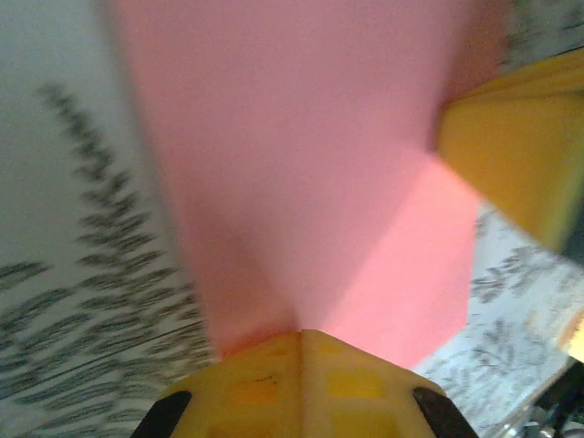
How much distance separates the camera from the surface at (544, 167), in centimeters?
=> 7.1 cm
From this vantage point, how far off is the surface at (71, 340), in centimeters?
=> 6.2 cm
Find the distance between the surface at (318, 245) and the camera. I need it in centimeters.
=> 8.7 cm
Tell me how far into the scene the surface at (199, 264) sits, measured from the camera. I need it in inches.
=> 2.8 in
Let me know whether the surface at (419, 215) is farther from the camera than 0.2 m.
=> nope
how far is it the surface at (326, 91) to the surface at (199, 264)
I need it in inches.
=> 1.7 in
